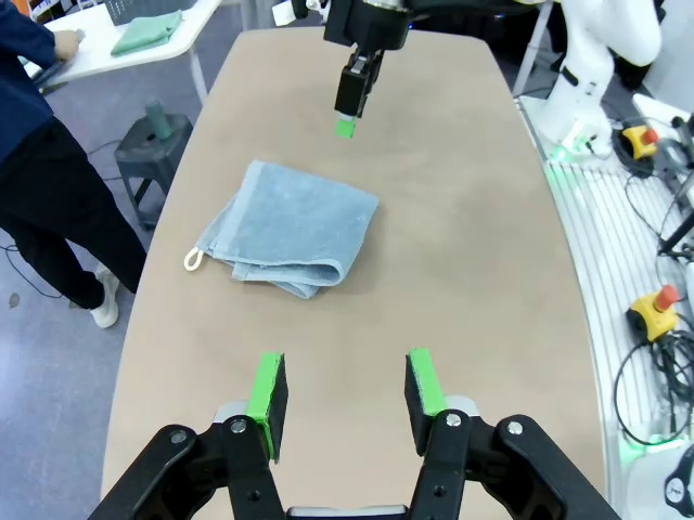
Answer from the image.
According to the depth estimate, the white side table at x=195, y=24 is 876 mm from the camera.
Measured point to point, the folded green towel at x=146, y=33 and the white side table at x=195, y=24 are 147 mm apart.
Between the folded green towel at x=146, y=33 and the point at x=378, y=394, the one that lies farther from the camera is the folded green towel at x=146, y=33.
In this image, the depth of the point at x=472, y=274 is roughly 494 mm.
